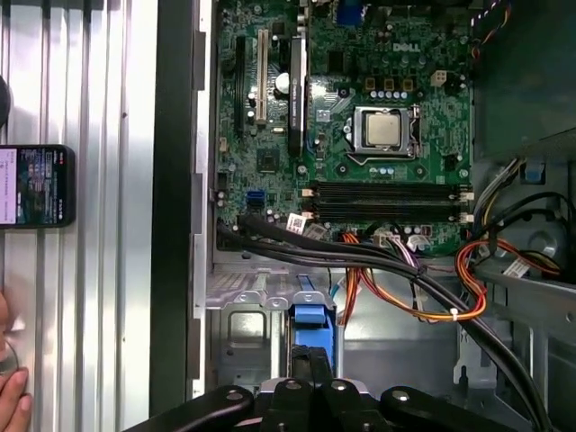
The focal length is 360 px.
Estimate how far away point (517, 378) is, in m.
0.235
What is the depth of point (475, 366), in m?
0.298
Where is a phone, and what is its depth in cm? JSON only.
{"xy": [37, 173], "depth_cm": 33.6}
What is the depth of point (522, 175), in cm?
35.2
